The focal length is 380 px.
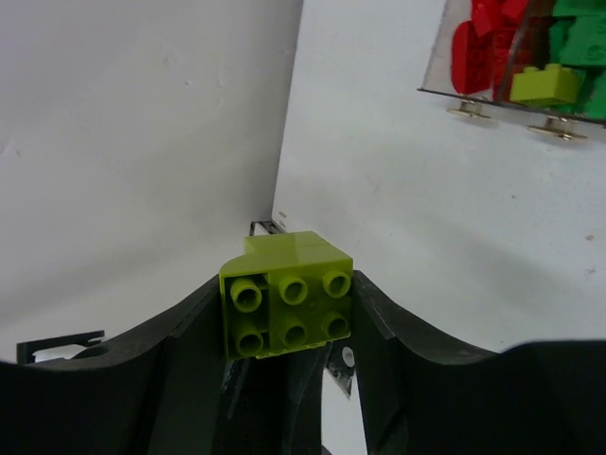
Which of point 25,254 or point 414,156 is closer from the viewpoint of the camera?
point 414,156

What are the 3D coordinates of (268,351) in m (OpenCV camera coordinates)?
(-0.013, 0.043, 0.133)

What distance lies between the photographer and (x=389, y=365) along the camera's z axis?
0.072m

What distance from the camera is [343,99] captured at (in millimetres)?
542

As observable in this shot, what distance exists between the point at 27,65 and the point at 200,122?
0.879 feet

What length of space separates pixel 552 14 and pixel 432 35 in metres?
0.151

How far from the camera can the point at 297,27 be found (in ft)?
2.379

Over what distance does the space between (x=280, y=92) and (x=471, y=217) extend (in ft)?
1.719

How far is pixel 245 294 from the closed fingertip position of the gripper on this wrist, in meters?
0.026

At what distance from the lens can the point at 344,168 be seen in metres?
0.550

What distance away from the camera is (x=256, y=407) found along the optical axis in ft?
0.704

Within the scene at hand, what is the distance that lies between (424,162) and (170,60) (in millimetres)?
477

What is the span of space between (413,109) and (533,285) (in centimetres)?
22.9

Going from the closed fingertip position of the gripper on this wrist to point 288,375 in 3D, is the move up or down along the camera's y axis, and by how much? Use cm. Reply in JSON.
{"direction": "down", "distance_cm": 5.9}

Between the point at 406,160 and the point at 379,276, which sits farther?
the point at 379,276

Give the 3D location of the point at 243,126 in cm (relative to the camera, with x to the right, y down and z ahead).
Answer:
(-12.4, -21.0, 75.7)

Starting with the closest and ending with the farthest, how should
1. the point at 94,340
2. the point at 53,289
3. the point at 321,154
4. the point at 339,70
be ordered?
the point at 94,340, the point at 339,70, the point at 321,154, the point at 53,289

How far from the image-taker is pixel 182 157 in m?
0.717

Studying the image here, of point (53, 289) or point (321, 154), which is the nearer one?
point (321, 154)

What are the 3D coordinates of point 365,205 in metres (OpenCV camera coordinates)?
(0.083, -0.034, 0.513)

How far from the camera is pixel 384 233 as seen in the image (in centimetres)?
48.5

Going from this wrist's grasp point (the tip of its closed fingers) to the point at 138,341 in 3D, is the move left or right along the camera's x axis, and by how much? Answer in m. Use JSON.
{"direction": "left", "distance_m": 0.031}

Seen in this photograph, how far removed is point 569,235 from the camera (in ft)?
0.986

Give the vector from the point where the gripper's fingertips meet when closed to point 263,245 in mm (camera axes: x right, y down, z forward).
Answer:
(-12, -13, 9)

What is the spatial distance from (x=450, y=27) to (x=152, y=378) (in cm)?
43.1

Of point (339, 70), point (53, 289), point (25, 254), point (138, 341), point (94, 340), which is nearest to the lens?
point (138, 341)

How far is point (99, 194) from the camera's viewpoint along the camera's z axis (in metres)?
0.663
